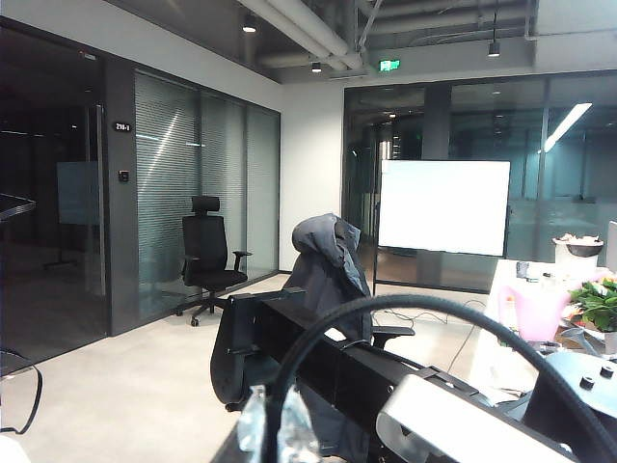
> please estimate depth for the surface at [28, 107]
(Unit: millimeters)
3175 mm.
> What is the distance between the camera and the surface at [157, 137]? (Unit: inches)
134.3 in.
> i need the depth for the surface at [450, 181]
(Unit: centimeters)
290.5 cm.
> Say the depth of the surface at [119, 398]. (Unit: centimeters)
224.9 cm.
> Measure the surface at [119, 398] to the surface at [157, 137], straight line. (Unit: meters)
1.972 m.
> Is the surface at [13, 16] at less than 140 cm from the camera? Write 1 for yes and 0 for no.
0
